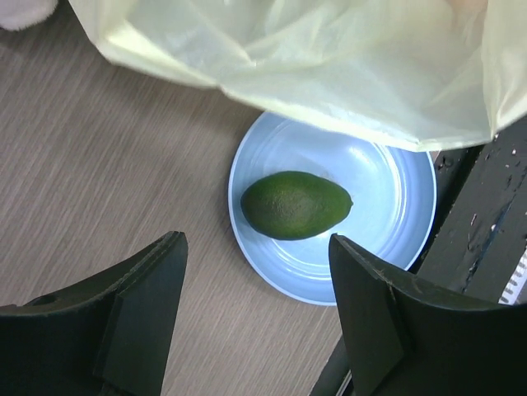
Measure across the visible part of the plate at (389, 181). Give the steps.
Real size ~ 19.2 cm
Edge pixels: (228, 192), (424, 242)
Size in the image = sqrt((424 - 228)**2 + (242 - 192)**2) = 202 px
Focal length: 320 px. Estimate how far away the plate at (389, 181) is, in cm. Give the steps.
Depth = focal length * real size / size in the image = 320 * 19.2 / 202 = 30.4 cm
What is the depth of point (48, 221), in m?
0.27
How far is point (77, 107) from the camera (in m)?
0.27
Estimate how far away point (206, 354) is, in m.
0.30
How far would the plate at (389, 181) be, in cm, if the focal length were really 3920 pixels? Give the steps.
Depth = focal length * real size / size in the image = 3920 * 19.2 / 202 = 372.6 cm
